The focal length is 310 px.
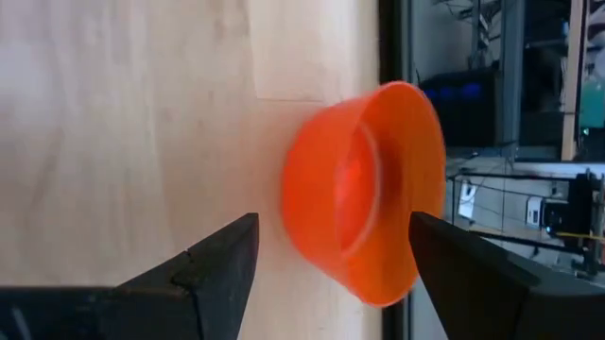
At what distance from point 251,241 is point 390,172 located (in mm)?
139

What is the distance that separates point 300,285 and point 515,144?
218.1 centimetres

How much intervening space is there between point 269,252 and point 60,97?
101 millimetres

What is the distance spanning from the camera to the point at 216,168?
0.411 feet

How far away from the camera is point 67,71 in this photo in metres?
0.09

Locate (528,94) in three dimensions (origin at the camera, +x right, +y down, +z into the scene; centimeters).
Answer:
(137.4, -46.8, 184.5)

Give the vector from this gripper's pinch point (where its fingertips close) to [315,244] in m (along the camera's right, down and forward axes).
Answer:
(-0.005, 0.015, 0.032)

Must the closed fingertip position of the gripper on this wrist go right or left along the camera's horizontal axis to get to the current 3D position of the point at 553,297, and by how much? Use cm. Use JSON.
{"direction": "right", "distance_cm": 3.3}

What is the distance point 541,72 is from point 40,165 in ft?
7.72

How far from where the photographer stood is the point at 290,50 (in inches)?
5.89

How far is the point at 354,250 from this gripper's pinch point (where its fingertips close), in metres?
0.09

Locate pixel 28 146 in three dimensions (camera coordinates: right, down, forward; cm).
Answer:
(-7.5, -0.7, 8.3)

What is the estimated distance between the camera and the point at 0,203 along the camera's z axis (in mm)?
80

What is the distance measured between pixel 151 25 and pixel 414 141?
6.11 inches

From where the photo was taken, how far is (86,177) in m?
0.09

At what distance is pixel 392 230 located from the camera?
202 millimetres

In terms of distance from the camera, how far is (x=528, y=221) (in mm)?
2218

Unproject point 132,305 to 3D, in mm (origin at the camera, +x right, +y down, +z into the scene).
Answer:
(-23, 18, 41)

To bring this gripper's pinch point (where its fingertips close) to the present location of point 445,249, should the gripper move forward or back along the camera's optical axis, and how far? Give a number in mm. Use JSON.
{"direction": "back", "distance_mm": 26}

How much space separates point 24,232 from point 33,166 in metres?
0.02

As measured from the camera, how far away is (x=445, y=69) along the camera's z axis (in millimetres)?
2248

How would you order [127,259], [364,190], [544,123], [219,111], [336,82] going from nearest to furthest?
[127,259] → [219,111] → [336,82] → [364,190] → [544,123]

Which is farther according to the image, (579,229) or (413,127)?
(579,229)

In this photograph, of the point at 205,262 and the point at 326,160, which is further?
the point at 326,160

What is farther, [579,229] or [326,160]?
[579,229]

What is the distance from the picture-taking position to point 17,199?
3.24 inches

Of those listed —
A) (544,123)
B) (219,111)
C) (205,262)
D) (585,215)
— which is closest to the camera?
(205,262)
